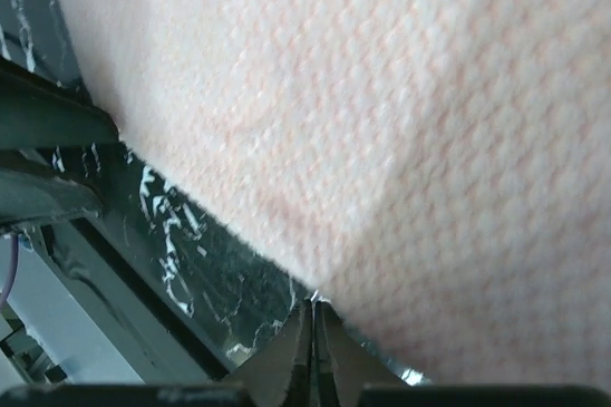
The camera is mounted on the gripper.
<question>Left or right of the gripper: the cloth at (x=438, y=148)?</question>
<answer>right</answer>
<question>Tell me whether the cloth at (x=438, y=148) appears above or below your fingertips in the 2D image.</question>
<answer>above</answer>
